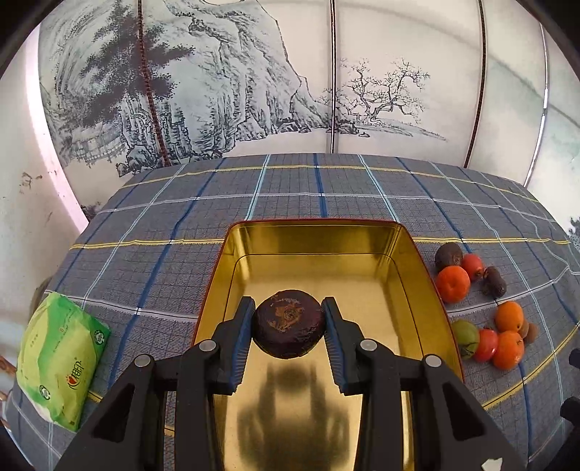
**Distance from camera: which is greater, the point at [103, 236] or the point at [149, 120]?**
the point at [149, 120]

**From this vantage point, how far off is the point at [366, 156]?**
0.465m

**From where this photo was taken, how far away is the point at [100, 196]?**
0.593m

**Say which is more distant from the camera: the point at [153, 306] or the point at [318, 367].**
the point at [153, 306]

**What distance is the point at [448, 99] from the camera at?**
0.427m

**How far do you reckon the point at [366, 156] is from the point at [100, 196]?**
0.888m

